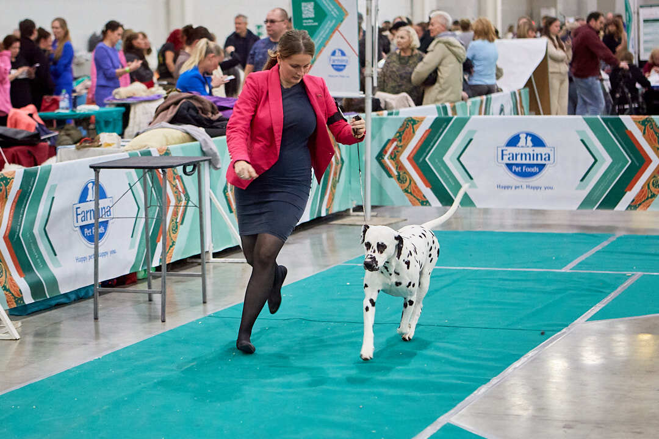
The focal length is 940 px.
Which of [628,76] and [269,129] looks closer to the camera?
[269,129]

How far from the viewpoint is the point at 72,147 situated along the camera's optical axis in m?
8.05

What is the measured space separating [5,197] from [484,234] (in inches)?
180

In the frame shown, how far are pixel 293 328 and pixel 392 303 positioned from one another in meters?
0.84

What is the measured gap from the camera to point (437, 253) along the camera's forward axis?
527 centimetres

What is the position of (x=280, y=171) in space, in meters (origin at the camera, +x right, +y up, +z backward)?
(-0.26, 0.26, -5.04)

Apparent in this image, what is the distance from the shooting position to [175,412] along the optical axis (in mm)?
4164

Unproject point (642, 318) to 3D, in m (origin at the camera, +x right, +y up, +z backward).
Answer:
(1.87, -0.59, -5.64)

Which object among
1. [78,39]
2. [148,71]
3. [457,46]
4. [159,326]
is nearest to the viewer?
[159,326]

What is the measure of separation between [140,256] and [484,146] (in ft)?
12.4

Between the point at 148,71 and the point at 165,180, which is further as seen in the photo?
the point at 148,71

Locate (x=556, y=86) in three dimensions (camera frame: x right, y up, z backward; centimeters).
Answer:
(390, 228, -1616)

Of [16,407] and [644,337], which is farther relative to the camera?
[644,337]

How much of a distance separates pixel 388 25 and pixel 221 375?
1542 centimetres

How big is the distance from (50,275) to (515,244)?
405 centimetres

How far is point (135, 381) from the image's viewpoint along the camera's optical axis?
464cm

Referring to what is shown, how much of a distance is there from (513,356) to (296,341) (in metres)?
1.22

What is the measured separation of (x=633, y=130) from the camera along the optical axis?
862 centimetres

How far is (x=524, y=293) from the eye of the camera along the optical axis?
6391mm

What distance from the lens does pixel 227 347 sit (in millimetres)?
5230

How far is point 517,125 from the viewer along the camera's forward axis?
29.8ft

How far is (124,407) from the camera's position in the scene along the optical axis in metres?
4.25

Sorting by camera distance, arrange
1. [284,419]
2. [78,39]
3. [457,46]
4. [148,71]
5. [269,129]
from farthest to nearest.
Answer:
1. [78,39]
2. [148,71]
3. [457,46]
4. [269,129]
5. [284,419]
